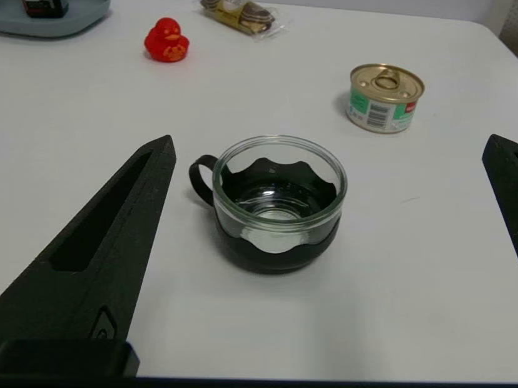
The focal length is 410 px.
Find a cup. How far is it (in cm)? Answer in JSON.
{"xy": [274, 195], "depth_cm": 27.1}
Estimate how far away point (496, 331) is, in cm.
22.0
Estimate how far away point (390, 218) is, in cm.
28.1
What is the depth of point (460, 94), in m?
0.432
